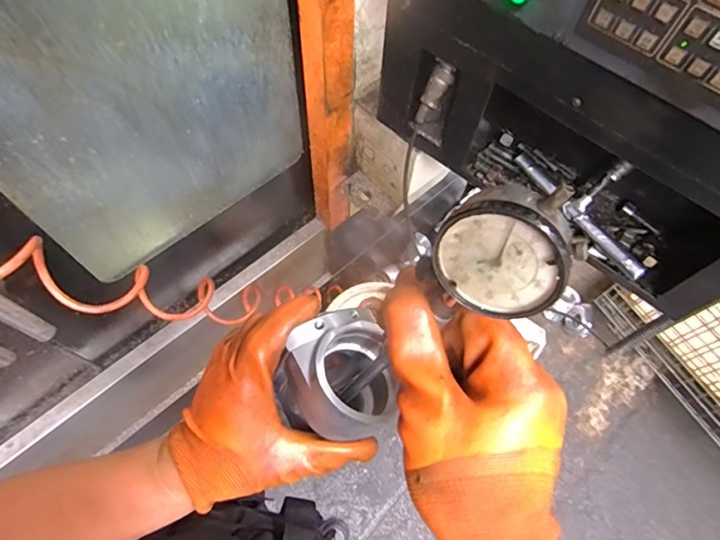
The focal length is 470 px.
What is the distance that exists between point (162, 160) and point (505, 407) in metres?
0.672

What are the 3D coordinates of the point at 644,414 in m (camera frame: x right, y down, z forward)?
(1.100, 0.557, 1.829)

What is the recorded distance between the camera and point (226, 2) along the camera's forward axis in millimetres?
599

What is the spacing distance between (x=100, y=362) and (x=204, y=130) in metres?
0.584

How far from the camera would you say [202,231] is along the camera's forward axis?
3.298ft

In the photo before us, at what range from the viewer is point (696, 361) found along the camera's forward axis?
62.22 inches

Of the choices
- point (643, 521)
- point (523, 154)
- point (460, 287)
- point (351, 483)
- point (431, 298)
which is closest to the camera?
point (460, 287)

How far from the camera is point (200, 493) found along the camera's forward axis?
33.1 centimetres

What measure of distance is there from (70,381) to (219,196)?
0.507m

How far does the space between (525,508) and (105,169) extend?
664 millimetres

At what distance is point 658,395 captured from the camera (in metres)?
1.864

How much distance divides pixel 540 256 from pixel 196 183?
0.734 meters

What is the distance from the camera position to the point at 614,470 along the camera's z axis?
169.2 centimetres

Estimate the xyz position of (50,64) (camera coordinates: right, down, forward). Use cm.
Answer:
(-33.6, -22.3, 51.3)

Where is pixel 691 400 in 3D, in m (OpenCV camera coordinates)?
(1.154, 0.453, 1.650)

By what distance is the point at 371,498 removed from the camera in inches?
56.40

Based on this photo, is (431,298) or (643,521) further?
(643,521)

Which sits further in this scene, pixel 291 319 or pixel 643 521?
pixel 643 521

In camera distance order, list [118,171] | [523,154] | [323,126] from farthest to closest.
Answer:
1. [323,126]
2. [523,154]
3. [118,171]

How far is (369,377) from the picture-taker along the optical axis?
0.313 m

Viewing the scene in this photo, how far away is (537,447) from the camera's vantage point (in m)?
0.213

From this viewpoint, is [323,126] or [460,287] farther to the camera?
[323,126]

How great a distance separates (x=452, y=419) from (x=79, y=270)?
750 mm
